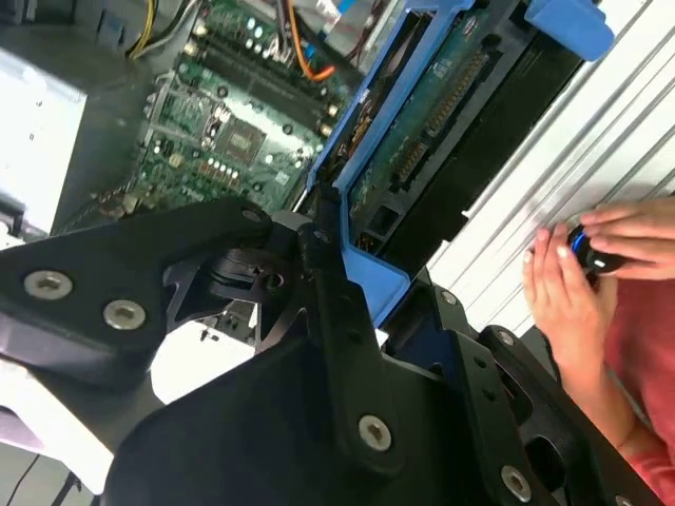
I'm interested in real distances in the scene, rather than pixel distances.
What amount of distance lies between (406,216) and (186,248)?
0.209 ft

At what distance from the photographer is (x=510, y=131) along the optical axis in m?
0.11

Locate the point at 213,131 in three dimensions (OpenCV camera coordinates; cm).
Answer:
(-12.9, -12.7, 44.3)

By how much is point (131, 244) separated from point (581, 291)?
511 millimetres

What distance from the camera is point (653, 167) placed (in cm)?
46.3

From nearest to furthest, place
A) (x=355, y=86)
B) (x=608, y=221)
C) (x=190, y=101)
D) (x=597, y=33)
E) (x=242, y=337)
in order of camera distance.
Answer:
(x=597, y=33) → (x=355, y=86) → (x=242, y=337) → (x=190, y=101) → (x=608, y=221)

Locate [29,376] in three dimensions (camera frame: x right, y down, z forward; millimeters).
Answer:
(-45, 18, 60)

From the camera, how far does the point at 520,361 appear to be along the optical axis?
0.11 metres

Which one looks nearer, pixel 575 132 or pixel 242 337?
pixel 242 337

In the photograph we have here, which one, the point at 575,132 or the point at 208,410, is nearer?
the point at 208,410

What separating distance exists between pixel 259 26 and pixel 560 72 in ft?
1.19

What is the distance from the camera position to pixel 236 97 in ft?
1.40

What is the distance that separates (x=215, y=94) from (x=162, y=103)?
0.05 meters

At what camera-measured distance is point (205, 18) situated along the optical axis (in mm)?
392

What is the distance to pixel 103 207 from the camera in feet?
1.35

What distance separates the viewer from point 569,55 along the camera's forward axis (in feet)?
0.32

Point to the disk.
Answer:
[421, 128]

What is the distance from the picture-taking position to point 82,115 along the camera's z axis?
30.3 cm
